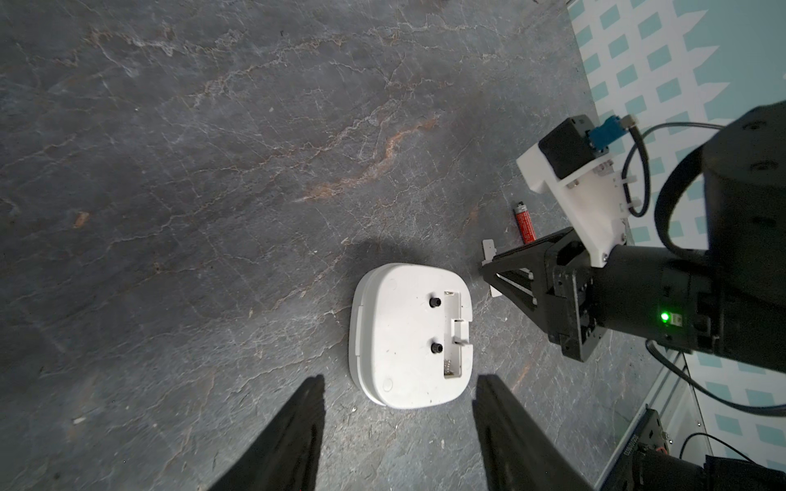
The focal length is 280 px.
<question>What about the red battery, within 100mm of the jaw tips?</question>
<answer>nope</answer>
